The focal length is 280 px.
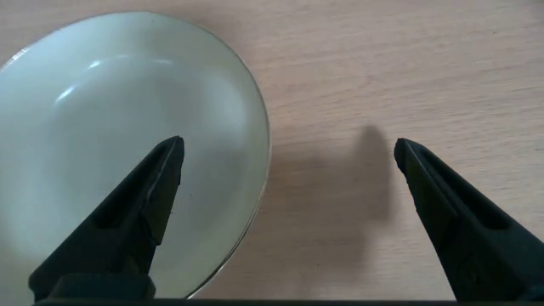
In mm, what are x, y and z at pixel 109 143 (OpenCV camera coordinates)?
(-98, -6, 169)

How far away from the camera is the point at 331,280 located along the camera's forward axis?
132mm

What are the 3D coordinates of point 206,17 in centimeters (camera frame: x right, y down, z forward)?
(-4.3, -9.0, 18.5)

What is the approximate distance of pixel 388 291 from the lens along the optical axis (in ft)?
0.423

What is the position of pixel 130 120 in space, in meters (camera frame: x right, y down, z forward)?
(-0.086, -0.020, 0.171)

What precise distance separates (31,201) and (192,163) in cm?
9.7

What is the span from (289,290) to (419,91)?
0.423 ft

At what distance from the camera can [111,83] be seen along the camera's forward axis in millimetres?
174

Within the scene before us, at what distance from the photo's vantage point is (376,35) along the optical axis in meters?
0.172

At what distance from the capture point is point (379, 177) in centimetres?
14.5

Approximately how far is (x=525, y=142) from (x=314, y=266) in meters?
0.129

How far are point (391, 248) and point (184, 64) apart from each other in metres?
0.153

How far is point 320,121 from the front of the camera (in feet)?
0.515

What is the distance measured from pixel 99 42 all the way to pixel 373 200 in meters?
0.183

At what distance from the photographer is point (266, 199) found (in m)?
0.146

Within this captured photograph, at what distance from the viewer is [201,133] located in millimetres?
162

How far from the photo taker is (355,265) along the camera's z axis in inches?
5.25

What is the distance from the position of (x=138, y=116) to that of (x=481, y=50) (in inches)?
8.26
